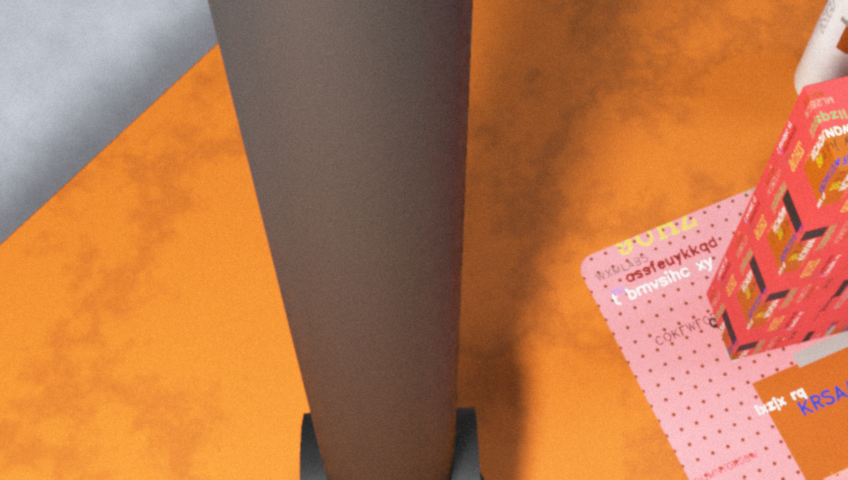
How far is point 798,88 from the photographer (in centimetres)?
105.8

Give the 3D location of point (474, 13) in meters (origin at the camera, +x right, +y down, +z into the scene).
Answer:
(0.040, -0.178, 1.094)

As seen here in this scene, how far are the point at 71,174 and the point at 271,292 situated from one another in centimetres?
80.6

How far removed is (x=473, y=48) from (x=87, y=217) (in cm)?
32.0

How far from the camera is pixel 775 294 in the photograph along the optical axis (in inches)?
34.03

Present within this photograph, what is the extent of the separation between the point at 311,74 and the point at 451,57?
43mm

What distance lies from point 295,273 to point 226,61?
11.8 centimetres

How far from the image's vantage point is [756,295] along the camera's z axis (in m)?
0.89

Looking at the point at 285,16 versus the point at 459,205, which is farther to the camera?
the point at 459,205

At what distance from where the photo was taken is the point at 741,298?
91.6 centimetres

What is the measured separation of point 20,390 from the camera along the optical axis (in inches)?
38.09

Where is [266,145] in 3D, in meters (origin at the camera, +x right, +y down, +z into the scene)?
(-0.046, -0.028, 0.408)

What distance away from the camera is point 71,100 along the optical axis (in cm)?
176.7

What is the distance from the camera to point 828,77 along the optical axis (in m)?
1.01

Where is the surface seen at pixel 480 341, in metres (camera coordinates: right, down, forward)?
(0.040, 0.071, 0.980)

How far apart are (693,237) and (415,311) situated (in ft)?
1.76

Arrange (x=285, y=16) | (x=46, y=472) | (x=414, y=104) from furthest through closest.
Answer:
(x=46, y=472), (x=414, y=104), (x=285, y=16)

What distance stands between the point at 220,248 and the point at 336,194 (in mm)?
604

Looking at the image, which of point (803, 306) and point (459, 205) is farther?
point (803, 306)

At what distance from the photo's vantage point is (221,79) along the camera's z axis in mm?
1070

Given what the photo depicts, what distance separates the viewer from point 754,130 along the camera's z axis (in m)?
1.05

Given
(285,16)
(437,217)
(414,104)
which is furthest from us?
(437,217)
